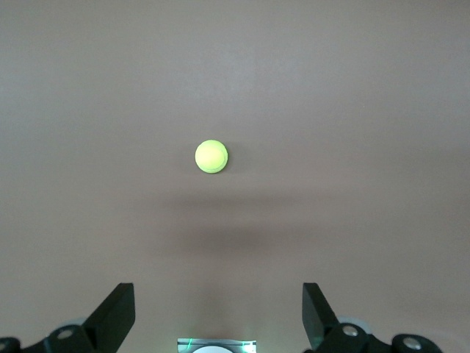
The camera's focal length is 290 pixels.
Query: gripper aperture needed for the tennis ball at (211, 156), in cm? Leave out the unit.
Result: 6.4
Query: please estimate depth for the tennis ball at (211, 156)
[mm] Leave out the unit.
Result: 555
